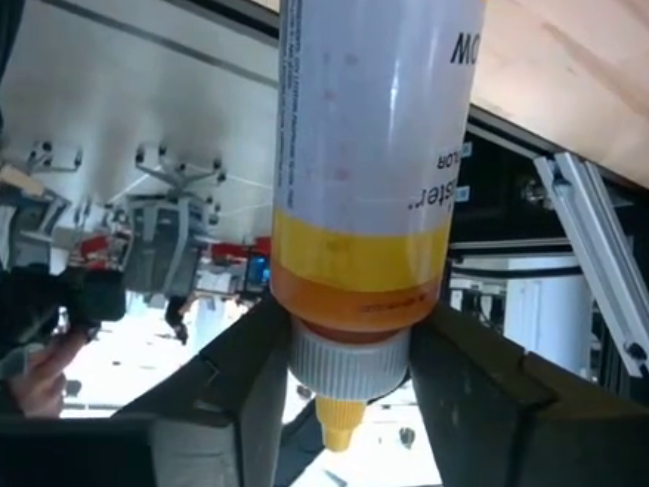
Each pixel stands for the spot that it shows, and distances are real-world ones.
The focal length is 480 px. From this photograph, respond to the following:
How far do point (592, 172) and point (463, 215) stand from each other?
0.165 metres

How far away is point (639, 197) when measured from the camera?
0.280 m

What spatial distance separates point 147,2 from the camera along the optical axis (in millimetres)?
155

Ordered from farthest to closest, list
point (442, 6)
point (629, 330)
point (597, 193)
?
1. point (629, 330)
2. point (597, 193)
3. point (442, 6)

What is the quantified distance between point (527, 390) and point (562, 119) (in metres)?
0.172

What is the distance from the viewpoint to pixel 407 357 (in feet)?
0.327

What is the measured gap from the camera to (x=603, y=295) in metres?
0.272

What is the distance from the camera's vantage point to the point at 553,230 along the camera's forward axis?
35.4 cm

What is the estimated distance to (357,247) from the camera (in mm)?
82

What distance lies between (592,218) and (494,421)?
0.729ft

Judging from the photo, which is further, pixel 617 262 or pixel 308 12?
pixel 617 262

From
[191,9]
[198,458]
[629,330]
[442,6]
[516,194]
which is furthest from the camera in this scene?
[516,194]

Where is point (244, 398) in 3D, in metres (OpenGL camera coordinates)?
(-0.010, -0.020, -0.062)

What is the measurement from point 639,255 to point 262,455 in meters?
0.287

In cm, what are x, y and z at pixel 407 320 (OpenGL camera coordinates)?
(1.5, -1.4, -9.0)

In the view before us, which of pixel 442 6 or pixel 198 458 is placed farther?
pixel 442 6

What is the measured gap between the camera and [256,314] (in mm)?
92

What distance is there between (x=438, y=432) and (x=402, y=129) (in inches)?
2.23

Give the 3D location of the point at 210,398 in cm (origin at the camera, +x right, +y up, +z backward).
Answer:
(-1.5, -2.0, -6.1)

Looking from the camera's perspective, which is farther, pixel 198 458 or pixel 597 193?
pixel 597 193

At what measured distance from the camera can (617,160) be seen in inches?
9.50

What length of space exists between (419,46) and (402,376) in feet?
0.208

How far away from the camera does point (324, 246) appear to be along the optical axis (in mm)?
83
